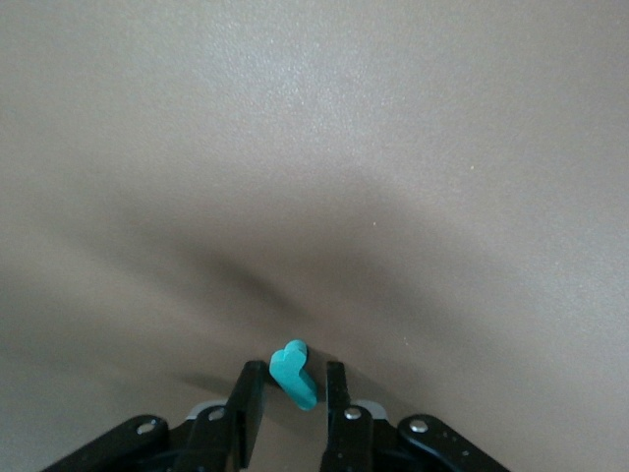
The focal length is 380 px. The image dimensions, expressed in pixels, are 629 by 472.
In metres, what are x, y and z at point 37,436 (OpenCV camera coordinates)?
(-0.119, 0.084, 0.161)

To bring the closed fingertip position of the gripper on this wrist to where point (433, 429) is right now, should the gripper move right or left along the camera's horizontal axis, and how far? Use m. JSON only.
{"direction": "right", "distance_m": 0.043}

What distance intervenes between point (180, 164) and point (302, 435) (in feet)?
0.405

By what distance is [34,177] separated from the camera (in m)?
0.140

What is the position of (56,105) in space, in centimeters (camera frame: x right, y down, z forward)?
(-9.4, -4.8, 13.6)

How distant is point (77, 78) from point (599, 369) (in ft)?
0.774

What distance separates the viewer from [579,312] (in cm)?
15.6

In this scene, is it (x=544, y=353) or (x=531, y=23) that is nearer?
(x=531, y=23)

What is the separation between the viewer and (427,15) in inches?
5.22

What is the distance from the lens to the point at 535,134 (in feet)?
0.464

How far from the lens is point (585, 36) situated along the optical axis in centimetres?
13.5

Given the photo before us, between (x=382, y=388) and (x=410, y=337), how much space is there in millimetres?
26

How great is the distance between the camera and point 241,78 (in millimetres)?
135

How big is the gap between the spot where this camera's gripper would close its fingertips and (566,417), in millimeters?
121

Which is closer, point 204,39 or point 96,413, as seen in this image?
point 204,39

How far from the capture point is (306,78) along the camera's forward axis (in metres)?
0.136

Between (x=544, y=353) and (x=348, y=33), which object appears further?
(x=544, y=353)

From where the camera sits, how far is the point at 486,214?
0.147m

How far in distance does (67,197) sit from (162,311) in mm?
56

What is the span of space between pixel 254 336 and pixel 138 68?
0.109m

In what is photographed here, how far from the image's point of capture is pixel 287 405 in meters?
0.162

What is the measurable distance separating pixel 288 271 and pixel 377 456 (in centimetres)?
7.1

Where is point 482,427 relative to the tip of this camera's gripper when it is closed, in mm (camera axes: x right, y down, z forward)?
(83, 20, 2)

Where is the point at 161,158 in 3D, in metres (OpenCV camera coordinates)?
(-0.058, -0.030, 0.140)

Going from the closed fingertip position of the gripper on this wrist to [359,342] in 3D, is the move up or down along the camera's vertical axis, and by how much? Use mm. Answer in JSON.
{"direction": "up", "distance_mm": 20}
